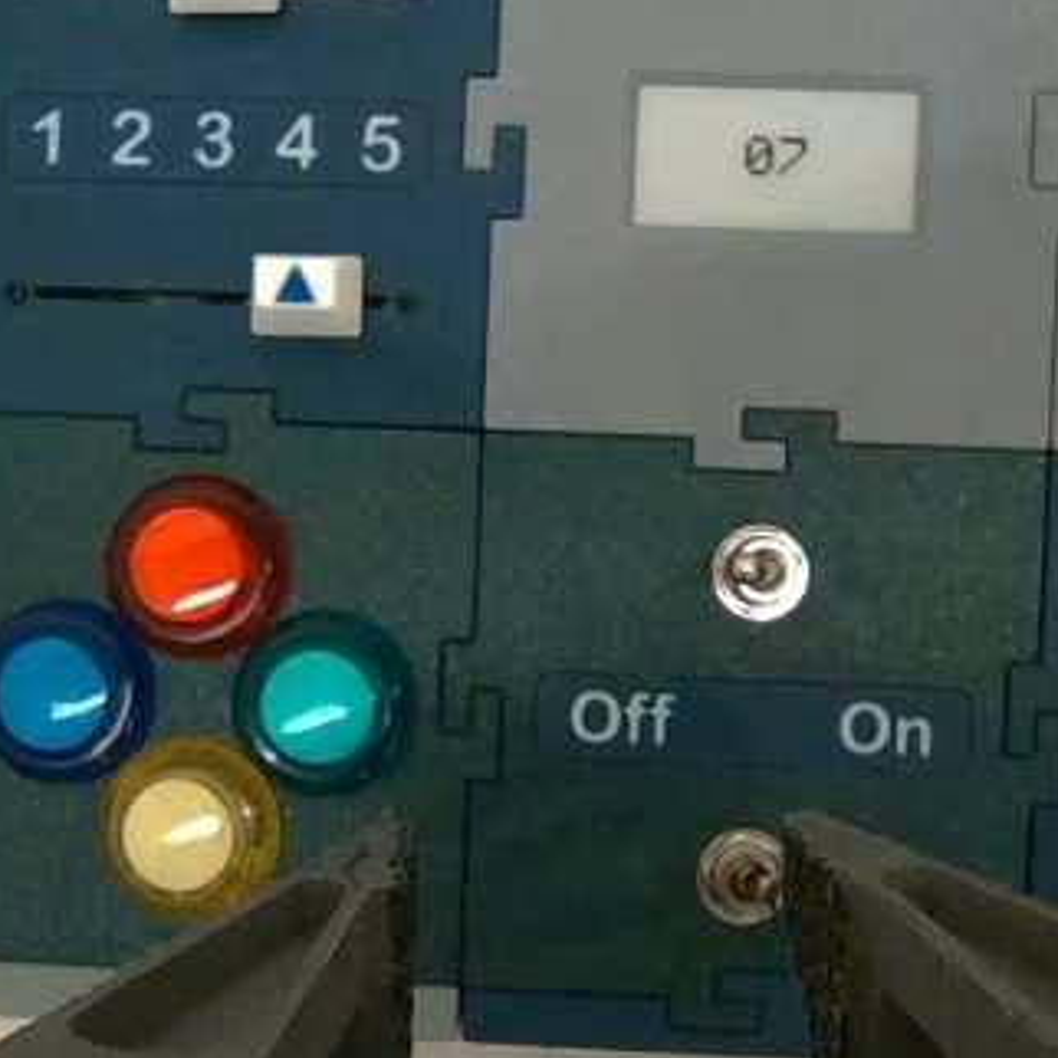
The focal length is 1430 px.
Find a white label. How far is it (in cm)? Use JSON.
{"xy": [760, 159], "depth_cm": 23.5}
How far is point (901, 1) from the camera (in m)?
0.233
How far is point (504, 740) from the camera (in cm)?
24.0
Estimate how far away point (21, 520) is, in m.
0.246
